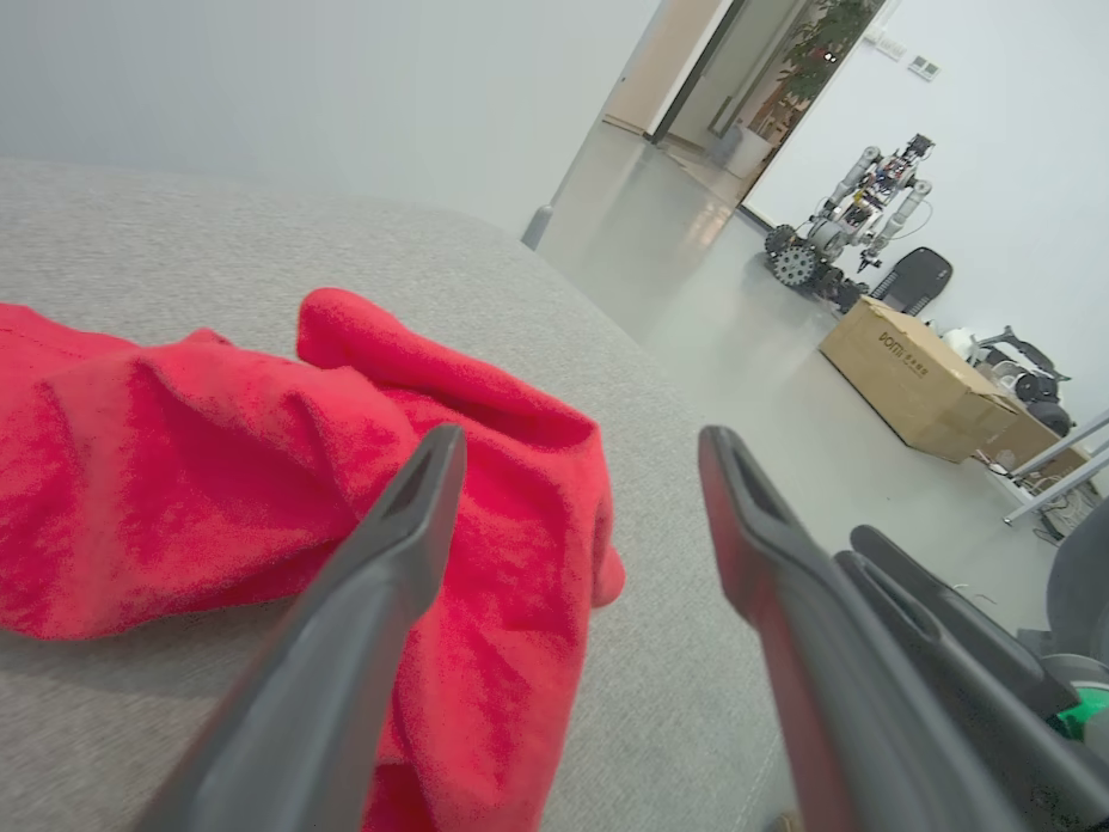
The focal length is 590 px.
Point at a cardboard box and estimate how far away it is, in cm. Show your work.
Location: (948, 410)
Endpoints: (845, 316), (984, 445)
Size in pixels = √((984 − 845)² + (445 − 316)²) = 190 px
True size ≈ 67.1 cm
Depth = focal length × true size ÷ size in pixels = 590 × 67.1 ÷ 190 = 208.4 cm
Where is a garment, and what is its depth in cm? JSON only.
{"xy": [71, 482], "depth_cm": 13.3}
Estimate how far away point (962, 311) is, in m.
3.25
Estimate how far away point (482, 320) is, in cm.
40.2
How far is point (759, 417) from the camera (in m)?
1.64
